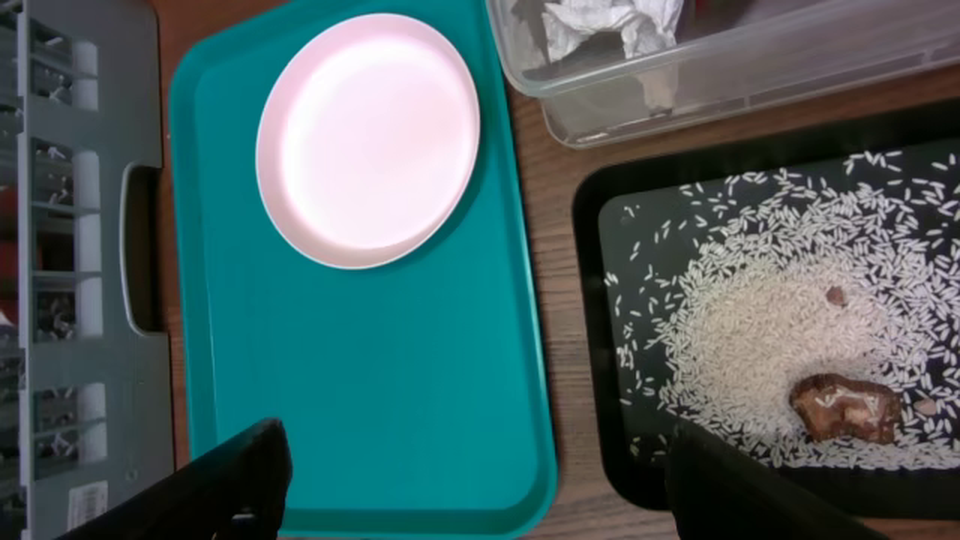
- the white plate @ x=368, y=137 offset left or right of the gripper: 0.083 m left
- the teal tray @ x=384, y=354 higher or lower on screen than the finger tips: Higher
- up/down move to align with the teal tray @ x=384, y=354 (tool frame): 0.134 m down
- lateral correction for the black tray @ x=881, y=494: 0.209 m right
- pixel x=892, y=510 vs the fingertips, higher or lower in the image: Lower
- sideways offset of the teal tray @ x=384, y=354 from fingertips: 0.068 m left
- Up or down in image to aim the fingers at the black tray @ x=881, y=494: Down
